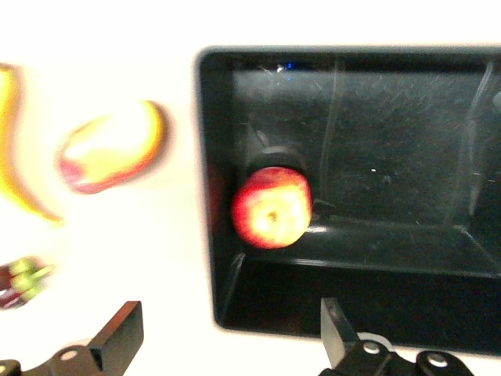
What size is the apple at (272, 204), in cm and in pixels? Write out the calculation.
True size: about 7.7 cm
Edge pixels: (272, 167), (272, 248)
Size in the image = 248 - 167 = 81 px
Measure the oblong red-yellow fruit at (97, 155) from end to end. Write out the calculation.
True size: about 10.5 cm
Edge pixels: (61, 174), (162, 123)
Size in the image = sqrt((162 - 61)^2 + (174 - 123)^2) = 113 px
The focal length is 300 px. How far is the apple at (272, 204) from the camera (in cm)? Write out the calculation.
Distance from the camera = focal length * true size / size in the image = 300 * 7.7 / 81 = 28.5 cm
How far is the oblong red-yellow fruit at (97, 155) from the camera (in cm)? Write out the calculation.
Distance from the camera = focal length * true size / size in the image = 300 * 10.5 / 113 = 27.9 cm
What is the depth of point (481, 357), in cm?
25.1
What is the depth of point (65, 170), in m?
0.28
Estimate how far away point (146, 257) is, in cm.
38.1
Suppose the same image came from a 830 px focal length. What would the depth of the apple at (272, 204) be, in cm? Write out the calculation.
Distance from the camera = focal length * true size / size in the image = 830 * 7.7 / 81 = 78.9 cm
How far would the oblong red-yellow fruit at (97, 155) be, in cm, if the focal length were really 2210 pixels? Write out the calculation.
Distance from the camera = focal length * true size / size in the image = 2210 * 10.5 / 113 = 205.4 cm
